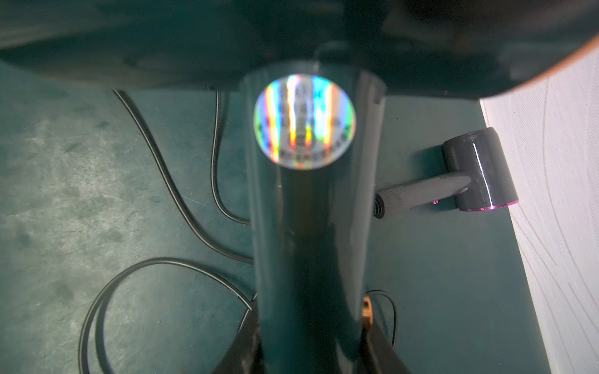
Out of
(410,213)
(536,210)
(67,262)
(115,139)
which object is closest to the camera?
(67,262)

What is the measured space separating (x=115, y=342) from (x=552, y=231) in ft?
2.18

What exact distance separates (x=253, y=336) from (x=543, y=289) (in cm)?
60.8

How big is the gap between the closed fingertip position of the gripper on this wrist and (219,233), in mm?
157

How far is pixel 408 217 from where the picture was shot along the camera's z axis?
32.5 cm

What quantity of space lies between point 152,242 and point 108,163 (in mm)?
80

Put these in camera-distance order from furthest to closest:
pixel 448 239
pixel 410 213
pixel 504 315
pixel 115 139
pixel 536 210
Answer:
pixel 536 210, pixel 504 315, pixel 448 239, pixel 410 213, pixel 115 139

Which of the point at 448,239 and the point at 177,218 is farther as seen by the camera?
the point at 448,239

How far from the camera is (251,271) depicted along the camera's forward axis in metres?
0.23

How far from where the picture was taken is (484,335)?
35.0cm

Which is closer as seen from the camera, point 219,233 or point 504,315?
point 219,233

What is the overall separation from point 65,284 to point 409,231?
38.5cm

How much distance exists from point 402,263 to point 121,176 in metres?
0.35

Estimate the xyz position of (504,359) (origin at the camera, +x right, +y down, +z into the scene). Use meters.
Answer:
(0.338, 0.284, 0.359)

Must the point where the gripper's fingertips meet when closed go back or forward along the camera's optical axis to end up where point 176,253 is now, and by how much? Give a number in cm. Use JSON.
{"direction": "forward", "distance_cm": 10.9}

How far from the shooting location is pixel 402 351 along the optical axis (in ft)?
0.93

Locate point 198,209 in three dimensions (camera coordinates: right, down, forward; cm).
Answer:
(-11.2, 2.6, 21.7)

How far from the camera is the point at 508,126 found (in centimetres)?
44.0

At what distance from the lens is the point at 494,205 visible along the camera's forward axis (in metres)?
0.32

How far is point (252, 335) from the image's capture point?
0.222 feet

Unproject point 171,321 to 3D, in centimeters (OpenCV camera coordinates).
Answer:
(-12.5, 12.1, 19.4)

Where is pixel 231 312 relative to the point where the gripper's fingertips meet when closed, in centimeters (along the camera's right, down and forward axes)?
(-7.8, 7.4, 11.9)

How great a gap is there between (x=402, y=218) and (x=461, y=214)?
0.466 ft

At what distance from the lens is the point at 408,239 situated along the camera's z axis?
0.32 meters

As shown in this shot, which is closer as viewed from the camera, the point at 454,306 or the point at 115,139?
the point at 115,139

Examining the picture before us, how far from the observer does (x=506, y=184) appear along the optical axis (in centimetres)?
31.8

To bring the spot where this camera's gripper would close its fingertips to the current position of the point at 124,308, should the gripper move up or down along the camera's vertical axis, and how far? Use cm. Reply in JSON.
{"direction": "down", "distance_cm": 5.2}
